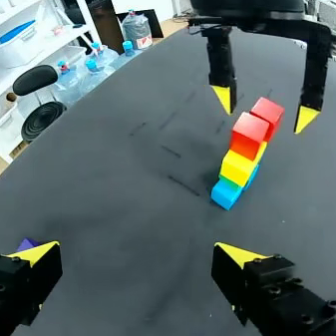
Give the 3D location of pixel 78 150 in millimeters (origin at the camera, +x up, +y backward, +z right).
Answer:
(30, -346, -157)

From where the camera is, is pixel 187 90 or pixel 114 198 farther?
pixel 187 90

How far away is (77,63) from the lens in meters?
1.19

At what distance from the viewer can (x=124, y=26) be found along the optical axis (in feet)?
5.52

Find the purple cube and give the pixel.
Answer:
[25, 245]

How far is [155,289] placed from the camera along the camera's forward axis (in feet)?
0.73

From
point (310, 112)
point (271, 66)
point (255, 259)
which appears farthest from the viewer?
point (271, 66)

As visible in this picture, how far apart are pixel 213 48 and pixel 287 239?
9.70 inches

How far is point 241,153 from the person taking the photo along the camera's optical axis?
0.668ft

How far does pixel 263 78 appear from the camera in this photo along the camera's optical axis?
40.7cm

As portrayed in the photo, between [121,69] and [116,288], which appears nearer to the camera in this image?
[116,288]

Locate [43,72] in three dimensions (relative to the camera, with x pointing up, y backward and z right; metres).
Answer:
(0.527, -0.901, -0.652)

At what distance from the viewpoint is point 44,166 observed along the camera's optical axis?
13.19 inches

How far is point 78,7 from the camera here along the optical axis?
120.4 centimetres

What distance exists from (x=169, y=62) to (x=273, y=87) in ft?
0.82

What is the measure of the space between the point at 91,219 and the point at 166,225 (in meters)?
0.11

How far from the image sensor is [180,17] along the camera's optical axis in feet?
7.88

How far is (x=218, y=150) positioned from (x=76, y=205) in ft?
0.76
